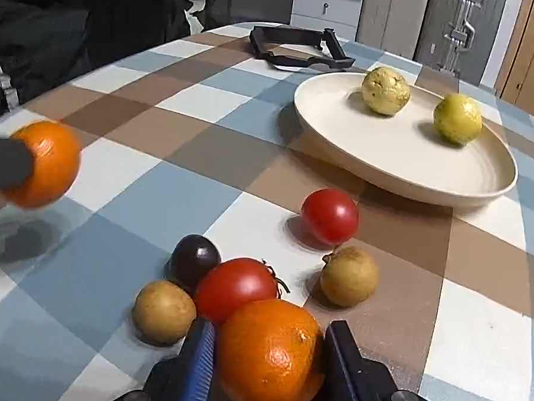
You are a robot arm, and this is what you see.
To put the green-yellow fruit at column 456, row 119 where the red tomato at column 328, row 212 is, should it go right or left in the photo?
left
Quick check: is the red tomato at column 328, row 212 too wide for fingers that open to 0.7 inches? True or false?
true
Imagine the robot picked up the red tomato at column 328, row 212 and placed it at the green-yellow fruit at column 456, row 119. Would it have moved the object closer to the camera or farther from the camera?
farther
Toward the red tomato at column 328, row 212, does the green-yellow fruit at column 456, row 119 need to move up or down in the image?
down
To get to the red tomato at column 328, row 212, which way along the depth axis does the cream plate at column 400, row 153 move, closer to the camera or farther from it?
closer
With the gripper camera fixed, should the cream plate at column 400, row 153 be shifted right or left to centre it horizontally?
left
